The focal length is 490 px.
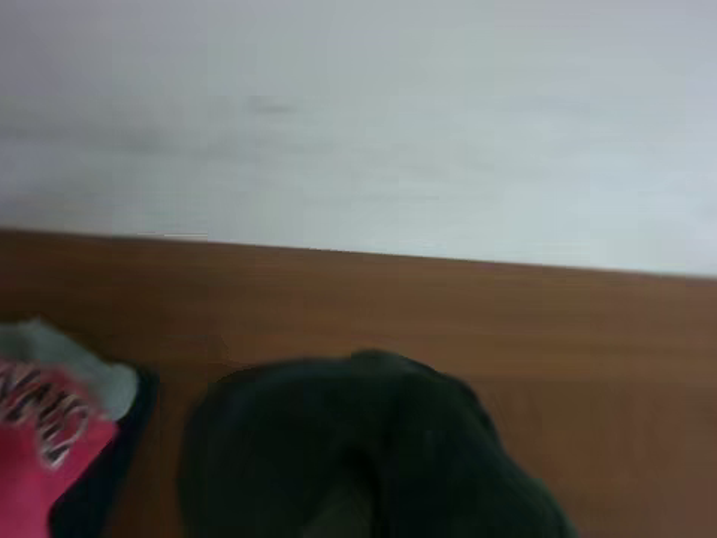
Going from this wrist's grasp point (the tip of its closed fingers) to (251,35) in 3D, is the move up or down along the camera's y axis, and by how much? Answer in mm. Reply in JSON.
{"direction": "up", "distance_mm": 215}

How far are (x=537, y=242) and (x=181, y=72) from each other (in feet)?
1.265

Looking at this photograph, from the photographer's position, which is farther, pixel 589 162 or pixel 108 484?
pixel 589 162

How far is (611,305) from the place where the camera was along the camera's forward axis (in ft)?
1.691

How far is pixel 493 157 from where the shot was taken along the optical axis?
1.475 ft

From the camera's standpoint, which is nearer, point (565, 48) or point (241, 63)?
point (565, 48)

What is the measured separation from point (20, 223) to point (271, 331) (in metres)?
0.303

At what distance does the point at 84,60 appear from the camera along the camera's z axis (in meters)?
0.408

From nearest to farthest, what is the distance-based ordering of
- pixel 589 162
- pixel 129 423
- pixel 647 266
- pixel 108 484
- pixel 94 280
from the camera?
1. pixel 108 484
2. pixel 129 423
3. pixel 589 162
4. pixel 94 280
5. pixel 647 266

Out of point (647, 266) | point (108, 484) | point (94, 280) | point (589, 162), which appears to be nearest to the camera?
point (108, 484)

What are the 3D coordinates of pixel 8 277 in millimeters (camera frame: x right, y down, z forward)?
(-344, 8, 507)

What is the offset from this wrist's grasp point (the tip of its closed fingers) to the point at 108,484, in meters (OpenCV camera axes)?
(-0.185, 0.120, 0.265)

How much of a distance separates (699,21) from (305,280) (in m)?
0.413

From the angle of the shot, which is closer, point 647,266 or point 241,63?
point 241,63

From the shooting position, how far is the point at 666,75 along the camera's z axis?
1.243ft

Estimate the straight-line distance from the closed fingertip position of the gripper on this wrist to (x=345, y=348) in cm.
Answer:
37.5

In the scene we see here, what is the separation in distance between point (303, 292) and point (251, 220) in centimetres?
9.5

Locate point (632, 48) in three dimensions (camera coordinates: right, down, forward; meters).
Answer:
(0.218, -0.175, 0.366)

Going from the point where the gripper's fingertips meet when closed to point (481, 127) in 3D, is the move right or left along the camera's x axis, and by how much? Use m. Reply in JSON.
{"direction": "right", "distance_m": 0.104}

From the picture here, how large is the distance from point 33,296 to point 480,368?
0.435 metres

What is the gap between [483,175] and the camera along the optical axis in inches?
18.29

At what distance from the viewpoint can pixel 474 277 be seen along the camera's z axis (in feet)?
1.754

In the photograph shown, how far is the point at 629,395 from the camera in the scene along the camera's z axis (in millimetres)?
442

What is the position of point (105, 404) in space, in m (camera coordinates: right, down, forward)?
(-0.175, 0.094, 0.352)

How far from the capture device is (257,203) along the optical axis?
0.509m

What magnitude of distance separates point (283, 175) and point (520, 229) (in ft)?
0.835

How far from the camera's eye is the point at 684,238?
50.7 centimetres
